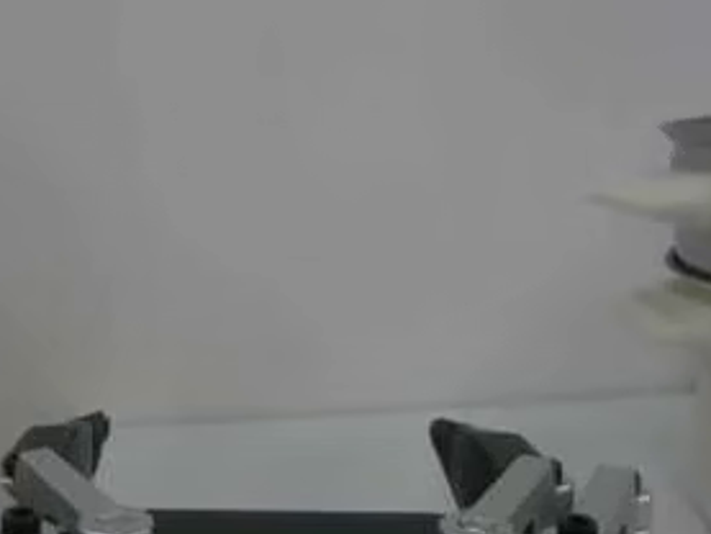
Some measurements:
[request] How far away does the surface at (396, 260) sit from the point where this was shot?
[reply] ~27.4 inches.
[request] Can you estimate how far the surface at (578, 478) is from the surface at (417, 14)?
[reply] ~13.9 inches.
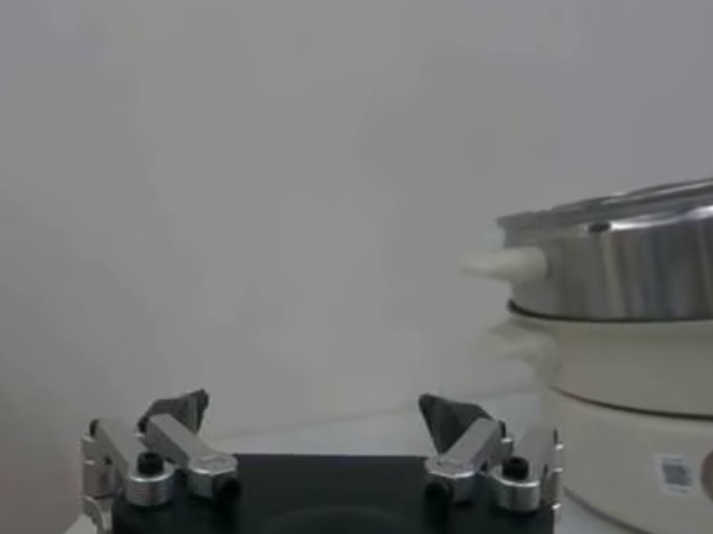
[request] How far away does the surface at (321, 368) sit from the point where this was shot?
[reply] ~27.5 inches.
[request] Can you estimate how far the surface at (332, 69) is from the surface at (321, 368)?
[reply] ~14.4 inches.
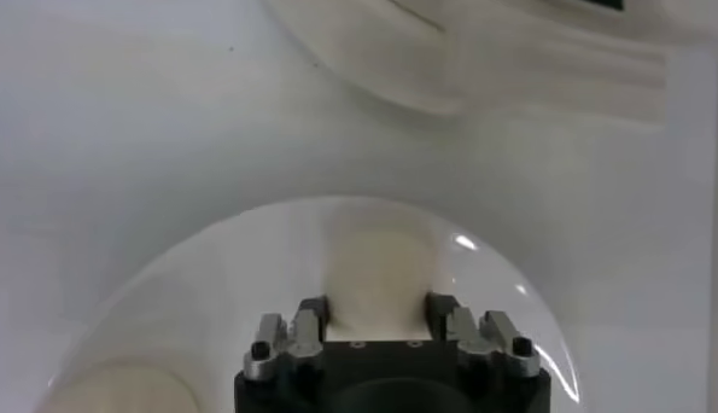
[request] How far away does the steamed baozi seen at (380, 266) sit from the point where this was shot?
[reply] ~9.3 inches.
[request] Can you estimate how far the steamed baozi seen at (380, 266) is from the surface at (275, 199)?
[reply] ~2.9 inches.
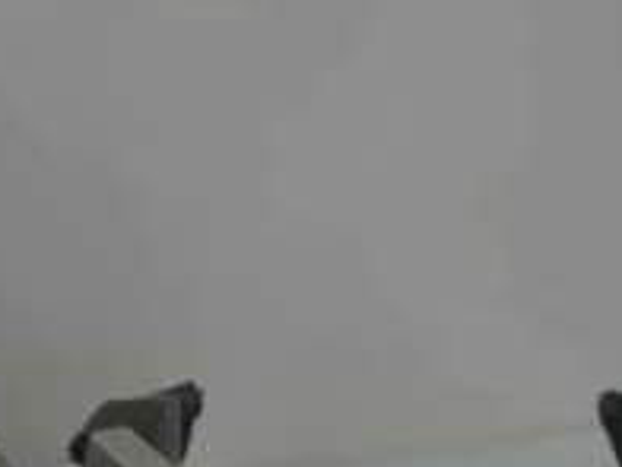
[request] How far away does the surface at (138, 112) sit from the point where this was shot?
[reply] ~29.0 inches.
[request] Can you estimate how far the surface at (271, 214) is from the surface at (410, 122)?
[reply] ~4.6 inches.
